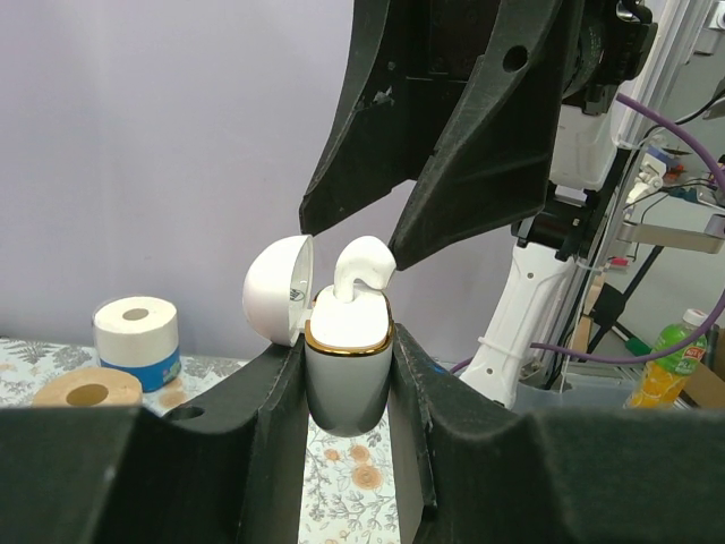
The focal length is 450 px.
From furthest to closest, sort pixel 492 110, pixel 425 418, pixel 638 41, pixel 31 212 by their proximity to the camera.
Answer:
pixel 31 212 > pixel 638 41 > pixel 492 110 > pixel 425 418

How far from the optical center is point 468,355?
0.864 meters

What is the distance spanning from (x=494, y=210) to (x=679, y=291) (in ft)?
8.959

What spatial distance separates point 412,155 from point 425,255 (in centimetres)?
8.2

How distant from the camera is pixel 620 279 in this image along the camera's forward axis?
1.803m

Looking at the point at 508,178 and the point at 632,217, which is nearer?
the point at 508,178

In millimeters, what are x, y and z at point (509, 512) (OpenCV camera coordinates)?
(15, 23, 43)

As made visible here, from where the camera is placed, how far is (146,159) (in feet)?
2.191

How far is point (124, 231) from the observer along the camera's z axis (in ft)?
2.331

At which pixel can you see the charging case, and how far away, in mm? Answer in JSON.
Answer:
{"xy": [349, 391], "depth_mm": 107}

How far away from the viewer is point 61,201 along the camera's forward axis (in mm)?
685

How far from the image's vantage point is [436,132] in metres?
0.210

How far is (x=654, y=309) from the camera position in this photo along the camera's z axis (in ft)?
8.127

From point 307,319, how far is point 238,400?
0.043 metres

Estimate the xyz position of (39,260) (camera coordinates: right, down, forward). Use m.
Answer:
(-0.516, -0.026, 0.720)

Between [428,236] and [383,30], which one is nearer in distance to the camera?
[428,236]

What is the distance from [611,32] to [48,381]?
778 millimetres

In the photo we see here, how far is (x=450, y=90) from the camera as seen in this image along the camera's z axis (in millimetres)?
197
